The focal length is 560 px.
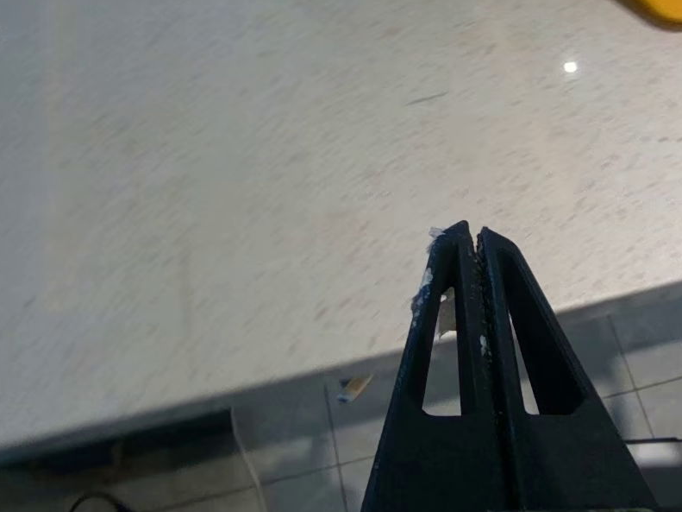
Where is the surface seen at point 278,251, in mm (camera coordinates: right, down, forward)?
(-35, -2, 335)

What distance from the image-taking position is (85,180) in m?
0.372

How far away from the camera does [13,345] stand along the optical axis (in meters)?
0.334

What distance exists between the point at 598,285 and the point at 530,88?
0.141 meters

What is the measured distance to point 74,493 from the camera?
1149 millimetres

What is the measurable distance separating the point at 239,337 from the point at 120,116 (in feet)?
0.574

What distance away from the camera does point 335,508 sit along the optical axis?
1.063 meters

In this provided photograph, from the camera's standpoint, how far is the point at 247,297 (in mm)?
326

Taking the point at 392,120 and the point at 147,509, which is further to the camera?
the point at 147,509

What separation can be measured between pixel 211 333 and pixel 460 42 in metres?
0.249

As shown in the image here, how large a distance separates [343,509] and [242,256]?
87.0 centimetres

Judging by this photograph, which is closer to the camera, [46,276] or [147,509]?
[46,276]

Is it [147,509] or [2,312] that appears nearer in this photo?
[2,312]

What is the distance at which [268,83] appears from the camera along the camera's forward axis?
1.265ft

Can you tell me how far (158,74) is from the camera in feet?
1.311

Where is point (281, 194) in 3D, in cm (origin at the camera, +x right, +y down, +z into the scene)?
(-3.4, -3.7, 34.9)

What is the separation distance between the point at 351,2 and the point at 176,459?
0.998 m

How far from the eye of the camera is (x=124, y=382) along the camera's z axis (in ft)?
1.036

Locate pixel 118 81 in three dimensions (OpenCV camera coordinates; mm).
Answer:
(-145, -115, 401)

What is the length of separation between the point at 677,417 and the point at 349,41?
1019mm

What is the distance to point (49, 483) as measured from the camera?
1160mm
